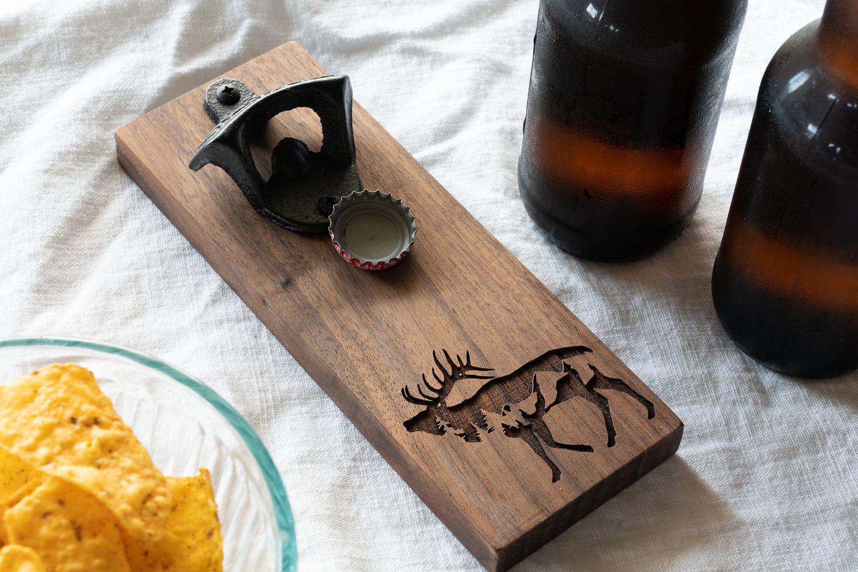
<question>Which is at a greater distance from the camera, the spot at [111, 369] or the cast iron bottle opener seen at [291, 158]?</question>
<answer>Between the cast iron bottle opener seen at [291, 158] and the spot at [111, 369], the one that lies farther from the camera is the cast iron bottle opener seen at [291, 158].</answer>
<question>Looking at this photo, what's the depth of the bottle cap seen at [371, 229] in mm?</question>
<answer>The estimated depth of the bottle cap seen at [371, 229] from the camera is 508 millimeters.</answer>
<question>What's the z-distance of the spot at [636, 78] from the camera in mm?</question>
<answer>The camera sees the spot at [636, 78] at a depth of 460 millimeters.</answer>
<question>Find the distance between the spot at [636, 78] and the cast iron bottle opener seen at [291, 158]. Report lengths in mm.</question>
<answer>The segment joining the spot at [636, 78] and the cast iron bottle opener seen at [291, 158] has a length of 136 millimeters.</answer>
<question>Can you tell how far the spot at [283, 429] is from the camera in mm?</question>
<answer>Along the camera's viewing axis, the spot at [283, 429] is 488 millimeters out.</answer>
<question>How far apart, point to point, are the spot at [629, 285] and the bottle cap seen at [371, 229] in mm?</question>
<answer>The estimated distance from the bottle cap seen at [371, 229] to the spot at [629, 285] is 100 millimeters.</answer>
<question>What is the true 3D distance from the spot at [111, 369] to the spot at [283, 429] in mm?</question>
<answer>The direct distance between the spot at [111, 369] and the spot at [283, 429] works out to 78 millimeters.</answer>
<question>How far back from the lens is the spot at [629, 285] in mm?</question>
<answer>Relative to the camera, the spot at [629, 285] sits at a depth of 525 millimeters.</answer>
